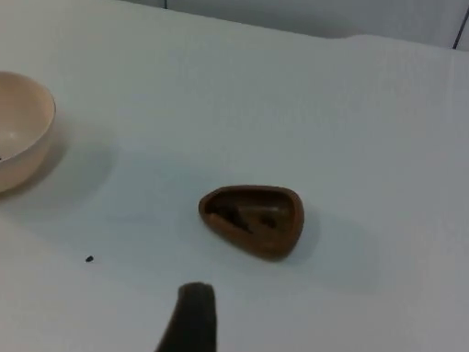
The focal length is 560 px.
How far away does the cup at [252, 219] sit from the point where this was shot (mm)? Approximately 523 mm.
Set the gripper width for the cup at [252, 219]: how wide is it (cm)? Looks like 8.8 cm.
